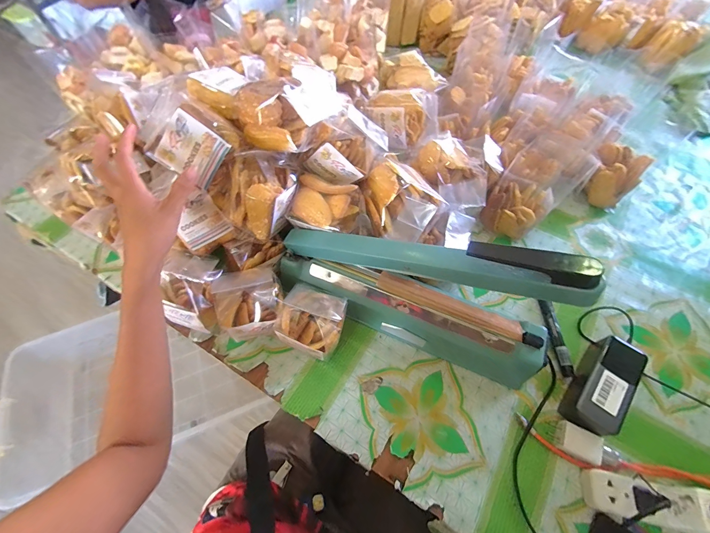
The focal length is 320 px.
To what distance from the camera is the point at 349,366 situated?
1.559 feet

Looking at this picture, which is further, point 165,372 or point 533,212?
point 533,212

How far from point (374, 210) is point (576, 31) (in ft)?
2.770

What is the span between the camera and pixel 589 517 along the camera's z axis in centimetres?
38.6

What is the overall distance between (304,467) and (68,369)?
927mm

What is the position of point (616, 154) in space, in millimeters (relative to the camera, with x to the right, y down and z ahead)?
(468, -199, 567)

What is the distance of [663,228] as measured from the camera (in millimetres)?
596

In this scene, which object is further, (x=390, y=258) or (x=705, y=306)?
(x=705, y=306)

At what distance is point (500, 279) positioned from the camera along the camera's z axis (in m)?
0.330

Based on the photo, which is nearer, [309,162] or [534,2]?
[309,162]

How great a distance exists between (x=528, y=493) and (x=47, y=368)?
49.06 inches

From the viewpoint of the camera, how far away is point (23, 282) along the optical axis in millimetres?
1456

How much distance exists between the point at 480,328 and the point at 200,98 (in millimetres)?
500

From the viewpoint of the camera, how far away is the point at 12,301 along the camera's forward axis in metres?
1.443

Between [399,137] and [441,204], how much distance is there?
17.4cm

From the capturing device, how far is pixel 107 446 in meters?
0.329

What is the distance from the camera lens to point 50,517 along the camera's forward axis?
9.52 inches

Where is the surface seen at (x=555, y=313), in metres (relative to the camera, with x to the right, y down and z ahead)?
(0.320, 0.075, 0.507)

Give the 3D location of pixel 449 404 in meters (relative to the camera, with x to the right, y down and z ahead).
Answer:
(0.134, 0.195, 0.450)

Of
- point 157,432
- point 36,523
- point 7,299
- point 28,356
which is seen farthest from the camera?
point 7,299

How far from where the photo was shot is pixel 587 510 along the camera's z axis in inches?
15.33

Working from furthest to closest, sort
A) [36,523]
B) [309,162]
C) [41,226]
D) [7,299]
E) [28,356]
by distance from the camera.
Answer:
[7,299] → [28,356] → [41,226] → [309,162] → [36,523]

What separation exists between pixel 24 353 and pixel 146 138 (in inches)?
36.55
